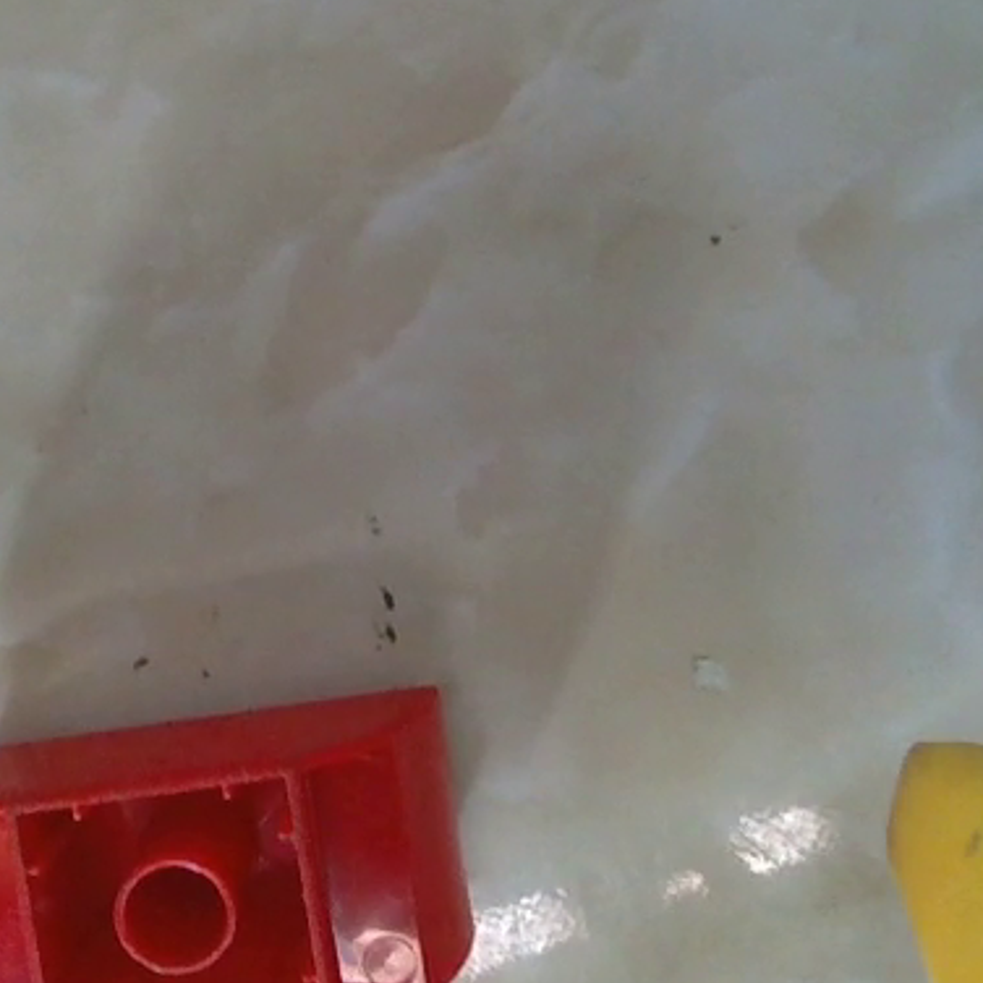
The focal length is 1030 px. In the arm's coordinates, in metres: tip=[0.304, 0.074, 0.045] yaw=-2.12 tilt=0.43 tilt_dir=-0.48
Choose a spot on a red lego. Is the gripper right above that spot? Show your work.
Red lego: at (254, 869)
Where the gripper would land: (395, 718)
Error right in the picture ≈ -0.015 m
Error up in the picture ≈ -0.015 m
Picture right, in the arm's axes = (cos(yaw), sin(yaw)) = (cos(-2.12), sin(-2.12)) = (-0.522, -0.853)
Picture up, in the arm's axes = (-sin(yaw), cos(yaw)) = (0.853, -0.522)
Move = error right × picture right + error up × picture up = -0.015 × (-0.522, -0.853) + (-0.015) × (0.853, -0.522) = (-0.005, 0.021) m
New position = tip + move = (0.304, 0.074) + (-0.005, 0.021) = (0.299, 0.095) m
Distance to move = √((-0.005)² + 0.021²) = 0.022 m
Lined up (within 0.02 m)? 0.022 ≥ 0.02, so no
